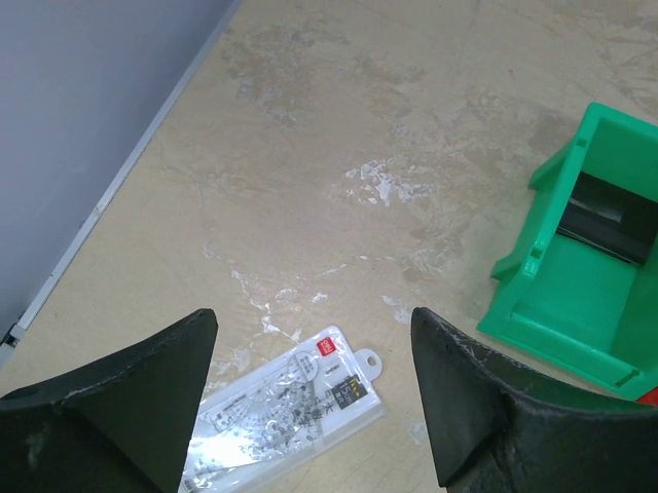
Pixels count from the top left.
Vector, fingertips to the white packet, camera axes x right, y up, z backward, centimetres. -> [-3.2, -10.6, -17.1]
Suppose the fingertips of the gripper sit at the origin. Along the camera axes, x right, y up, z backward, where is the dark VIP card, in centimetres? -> [1.9, -8.8, -17.3]
